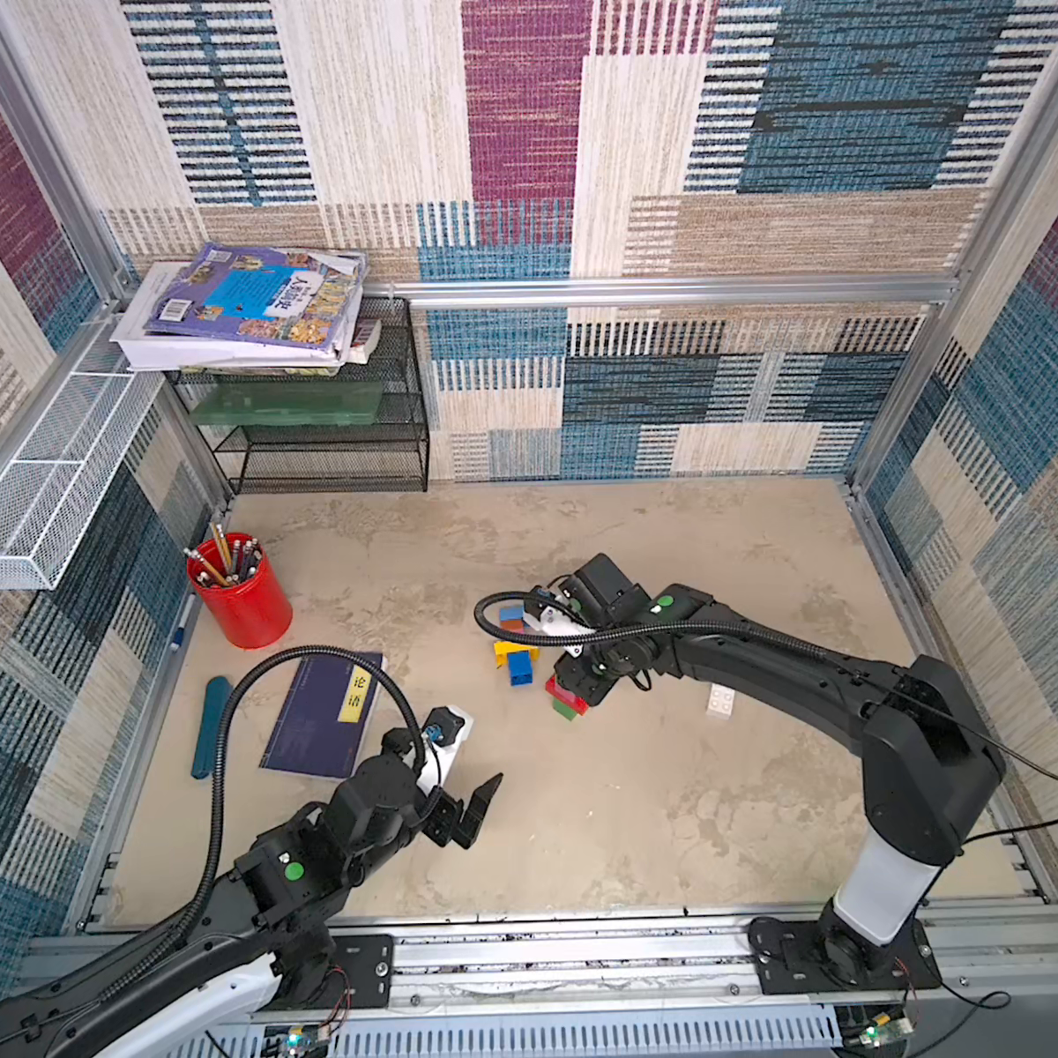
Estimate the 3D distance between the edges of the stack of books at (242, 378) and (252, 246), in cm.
21.5
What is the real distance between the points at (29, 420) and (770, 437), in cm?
111.2
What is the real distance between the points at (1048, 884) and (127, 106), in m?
1.47
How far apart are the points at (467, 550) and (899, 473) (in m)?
0.76
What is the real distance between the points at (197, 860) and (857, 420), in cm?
117.4
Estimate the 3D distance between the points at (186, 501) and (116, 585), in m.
0.25
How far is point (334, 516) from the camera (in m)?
1.20
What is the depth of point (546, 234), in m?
0.91
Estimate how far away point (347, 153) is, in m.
0.82
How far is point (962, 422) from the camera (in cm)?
99.7
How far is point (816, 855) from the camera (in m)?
0.83
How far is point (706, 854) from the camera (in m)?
0.83
